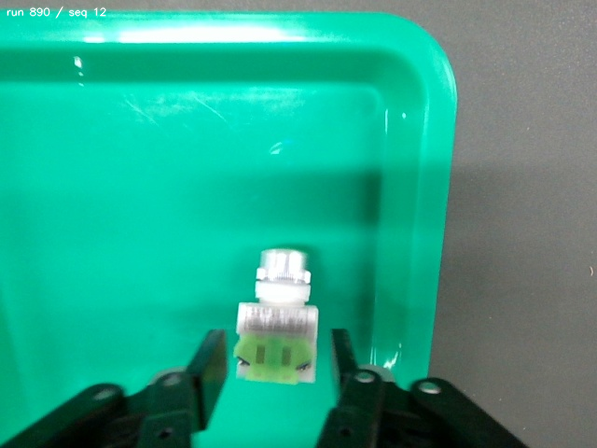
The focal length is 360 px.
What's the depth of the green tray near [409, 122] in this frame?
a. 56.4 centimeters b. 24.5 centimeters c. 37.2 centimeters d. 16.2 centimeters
d.
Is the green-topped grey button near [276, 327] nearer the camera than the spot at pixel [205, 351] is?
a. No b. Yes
a.
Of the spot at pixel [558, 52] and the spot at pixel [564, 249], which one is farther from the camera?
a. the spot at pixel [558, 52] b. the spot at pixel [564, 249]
b.
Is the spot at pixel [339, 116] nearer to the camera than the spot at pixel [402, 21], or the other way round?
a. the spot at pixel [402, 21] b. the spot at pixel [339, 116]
a.
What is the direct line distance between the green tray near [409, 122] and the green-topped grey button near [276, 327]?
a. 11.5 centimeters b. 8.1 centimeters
a.
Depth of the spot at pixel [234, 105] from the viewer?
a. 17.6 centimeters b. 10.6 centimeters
a.
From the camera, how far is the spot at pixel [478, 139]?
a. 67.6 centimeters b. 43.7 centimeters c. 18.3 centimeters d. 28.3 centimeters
c.
